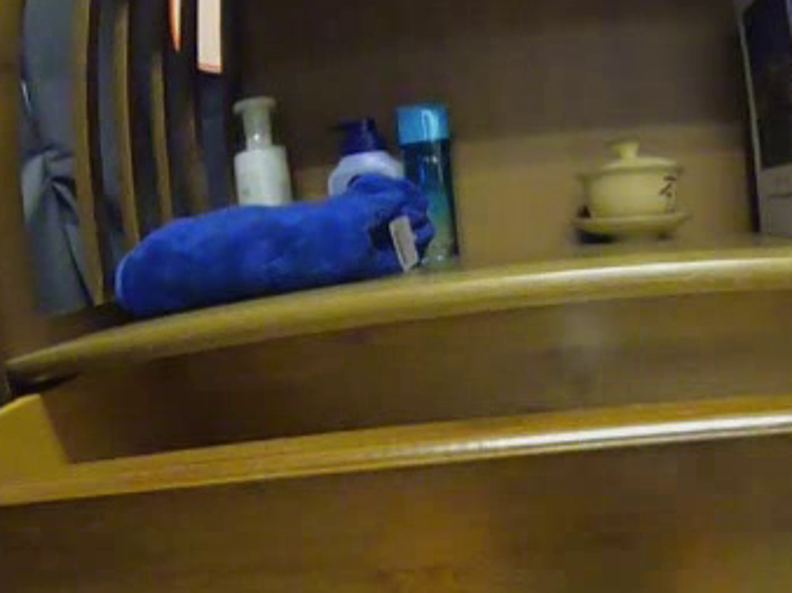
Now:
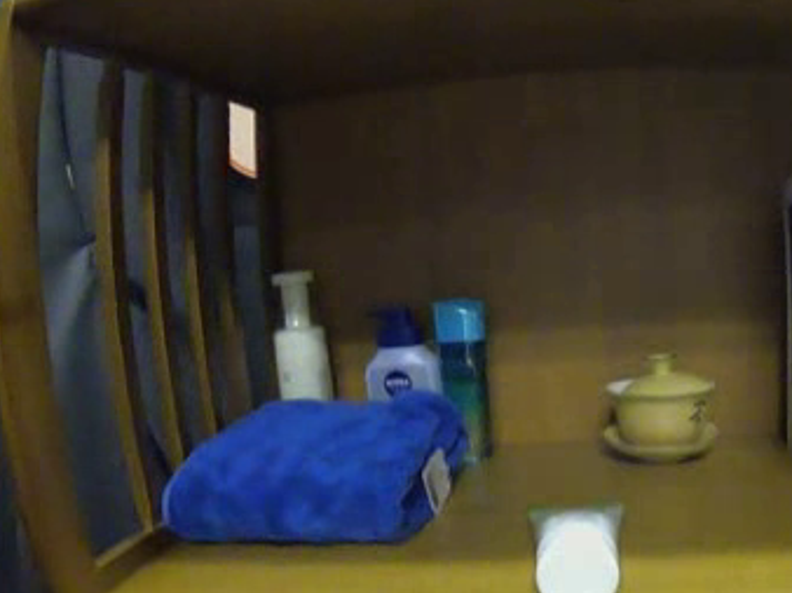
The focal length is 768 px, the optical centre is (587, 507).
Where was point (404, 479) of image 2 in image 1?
[370, 219]
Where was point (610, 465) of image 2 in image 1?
[583, 247]
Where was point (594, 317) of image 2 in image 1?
[556, 126]
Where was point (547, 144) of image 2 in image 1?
out of view
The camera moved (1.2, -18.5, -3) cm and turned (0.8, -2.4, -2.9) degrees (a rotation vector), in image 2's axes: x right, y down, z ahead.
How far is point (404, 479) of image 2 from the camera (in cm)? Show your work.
Match in image 1: (370, 219)
Lens distortion: too large to triangulate
Estimated depth ~ 46.4 cm
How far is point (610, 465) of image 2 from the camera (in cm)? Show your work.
Match in image 1: (583, 247)
Lens distortion: too large to triangulate
Estimated depth ~ 57.6 cm
